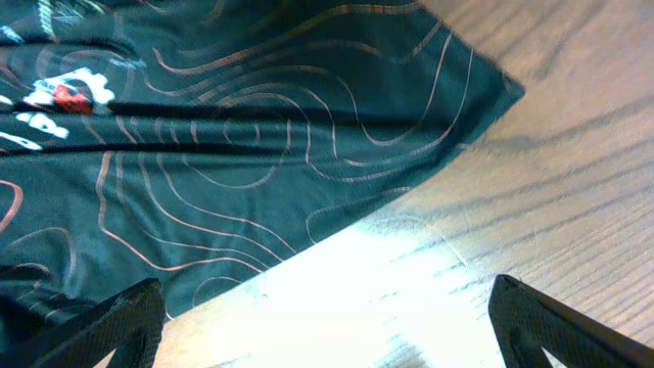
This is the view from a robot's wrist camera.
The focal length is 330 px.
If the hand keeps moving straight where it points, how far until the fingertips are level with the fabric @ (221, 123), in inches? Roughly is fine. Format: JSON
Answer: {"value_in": 5}
